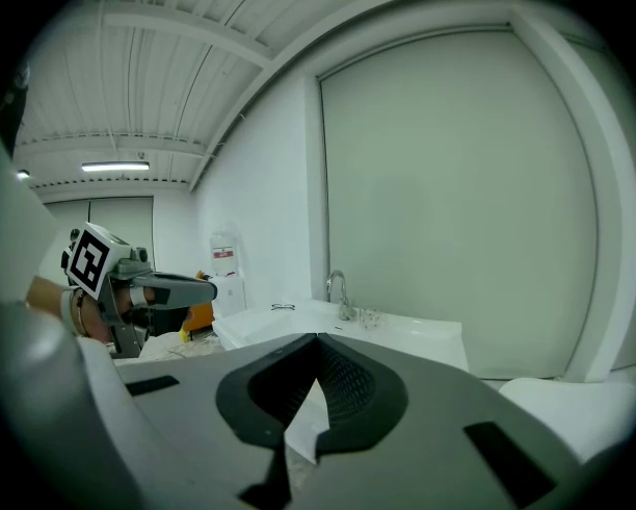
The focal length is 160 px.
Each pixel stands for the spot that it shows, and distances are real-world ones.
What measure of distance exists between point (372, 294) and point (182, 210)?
4.467m

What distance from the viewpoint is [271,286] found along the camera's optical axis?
1.198 metres

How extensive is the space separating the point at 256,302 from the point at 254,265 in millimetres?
354

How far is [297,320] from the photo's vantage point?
840 millimetres

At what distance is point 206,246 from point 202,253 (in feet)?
1.659

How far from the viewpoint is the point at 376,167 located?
774 millimetres

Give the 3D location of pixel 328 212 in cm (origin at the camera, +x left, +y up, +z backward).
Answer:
(-7.0, 27.4, -100.0)

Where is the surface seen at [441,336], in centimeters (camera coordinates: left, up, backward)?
(-49.6, -33.1, -49.3)

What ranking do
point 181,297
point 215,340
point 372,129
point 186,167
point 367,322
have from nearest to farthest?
point 181,297
point 367,322
point 372,129
point 215,340
point 186,167

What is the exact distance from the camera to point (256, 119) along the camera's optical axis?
1.283 meters

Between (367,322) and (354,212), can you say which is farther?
(354,212)

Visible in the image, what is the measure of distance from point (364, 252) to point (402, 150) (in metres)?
0.597

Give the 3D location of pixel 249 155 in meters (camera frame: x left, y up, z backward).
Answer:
(0.679, 0.984, -1.345)

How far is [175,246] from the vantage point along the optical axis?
3.005 meters

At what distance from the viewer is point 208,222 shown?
2.350 m

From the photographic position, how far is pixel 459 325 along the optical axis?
0.467 metres

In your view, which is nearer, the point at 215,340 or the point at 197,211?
the point at 215,340

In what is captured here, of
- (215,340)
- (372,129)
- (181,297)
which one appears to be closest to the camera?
(181,297)

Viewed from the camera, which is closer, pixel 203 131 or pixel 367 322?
pixel 367 322

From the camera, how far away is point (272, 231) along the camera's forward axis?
113.4 centimetres

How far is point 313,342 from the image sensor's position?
3.82 inches

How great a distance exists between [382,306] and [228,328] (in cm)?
81.1

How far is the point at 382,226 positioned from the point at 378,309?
46.5 centimetres
